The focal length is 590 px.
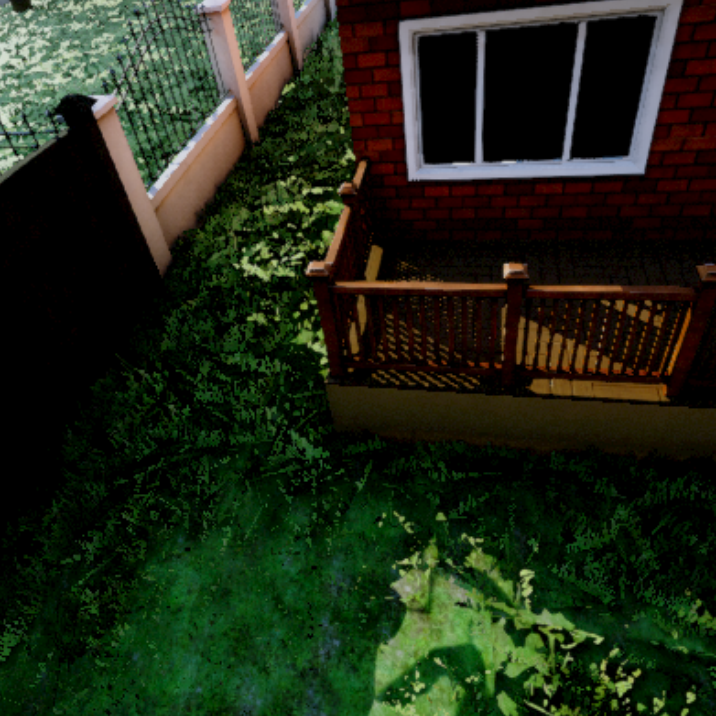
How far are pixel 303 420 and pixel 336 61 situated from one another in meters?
9.47

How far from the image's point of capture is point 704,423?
4340 mm

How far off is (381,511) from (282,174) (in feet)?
19.8

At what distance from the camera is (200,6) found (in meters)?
8.03

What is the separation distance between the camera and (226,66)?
863cm

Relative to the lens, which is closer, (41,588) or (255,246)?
(41,588)

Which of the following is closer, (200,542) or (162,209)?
(200,542)

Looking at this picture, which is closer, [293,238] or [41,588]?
[41,588]

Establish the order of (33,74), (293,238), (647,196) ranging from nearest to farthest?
(647,196)
(293,238)
(33,74)

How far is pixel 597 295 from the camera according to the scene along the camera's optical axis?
12.4 ft

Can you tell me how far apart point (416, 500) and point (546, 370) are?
1424mm

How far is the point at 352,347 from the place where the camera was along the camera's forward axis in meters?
4.99

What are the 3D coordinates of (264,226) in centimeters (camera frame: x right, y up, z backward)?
(-125, 176, -756)

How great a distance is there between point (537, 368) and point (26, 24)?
2255 cm

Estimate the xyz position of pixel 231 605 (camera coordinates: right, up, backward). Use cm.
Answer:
(-92, -176, -431)

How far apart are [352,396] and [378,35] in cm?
294

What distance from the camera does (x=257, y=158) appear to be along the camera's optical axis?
9.15 meters

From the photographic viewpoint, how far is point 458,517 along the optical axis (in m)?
4.59

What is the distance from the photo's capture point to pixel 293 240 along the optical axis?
7.56m

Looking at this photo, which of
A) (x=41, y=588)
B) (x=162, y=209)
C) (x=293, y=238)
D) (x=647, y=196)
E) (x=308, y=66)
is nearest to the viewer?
(x=41, y=588)

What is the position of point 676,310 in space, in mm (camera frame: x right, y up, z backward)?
(2552, 406, -4891)

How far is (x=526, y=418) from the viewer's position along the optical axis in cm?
462

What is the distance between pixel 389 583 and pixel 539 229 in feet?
11.5
